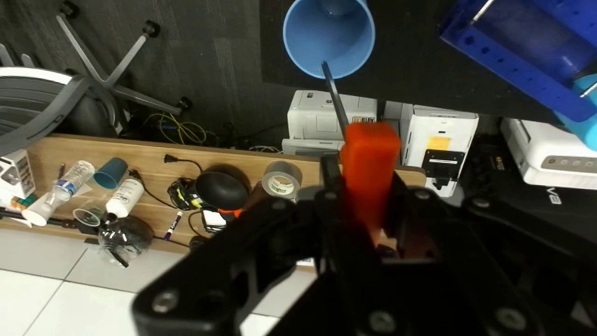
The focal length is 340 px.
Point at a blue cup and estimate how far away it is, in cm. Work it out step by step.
Position in the image: (108, 175)
Edges: (101, 186), (119, 158)
Size in pixels = sqrt((119 - 101)**2 + (186 - 158)**2) = 33 px
Physical size ~ 10.2 cm
Depth = focal length * physical size / size in pixels = 340 * 10.2 / 33 = 105.1 cm
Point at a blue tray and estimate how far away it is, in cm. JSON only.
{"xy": [529, 38], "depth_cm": 39.4}
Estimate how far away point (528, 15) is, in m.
0.38
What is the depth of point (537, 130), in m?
1.35
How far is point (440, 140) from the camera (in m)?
1.23
